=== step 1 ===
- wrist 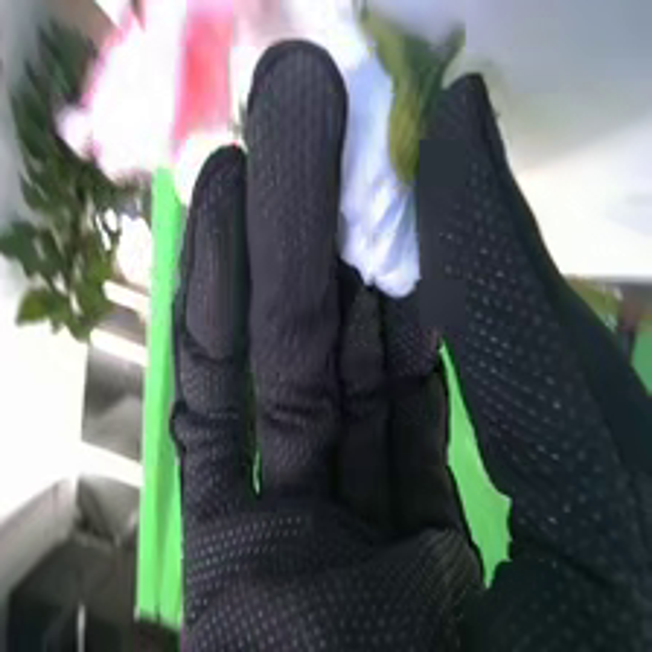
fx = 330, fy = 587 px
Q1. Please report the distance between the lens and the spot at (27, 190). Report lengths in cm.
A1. 223 centimeters

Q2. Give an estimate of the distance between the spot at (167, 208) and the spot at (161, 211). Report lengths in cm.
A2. 2 centimeters

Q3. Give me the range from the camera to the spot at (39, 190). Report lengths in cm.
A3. 227 centimeters

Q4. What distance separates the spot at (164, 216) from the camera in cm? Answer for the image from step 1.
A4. 120 centimeters

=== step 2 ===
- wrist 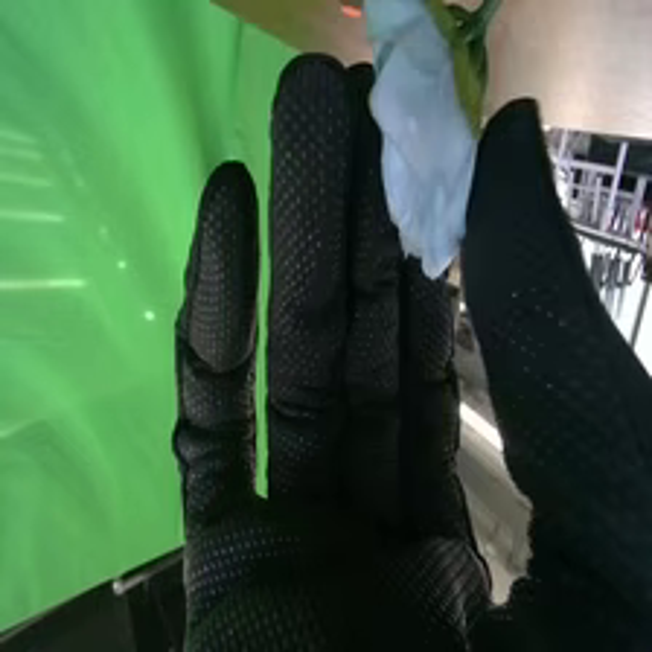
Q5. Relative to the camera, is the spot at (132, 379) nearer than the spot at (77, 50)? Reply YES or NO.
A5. NO

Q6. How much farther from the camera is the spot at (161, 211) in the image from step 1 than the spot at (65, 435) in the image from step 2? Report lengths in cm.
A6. 31 centimeters

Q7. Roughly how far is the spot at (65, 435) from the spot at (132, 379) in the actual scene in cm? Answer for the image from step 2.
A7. 18 centimeters

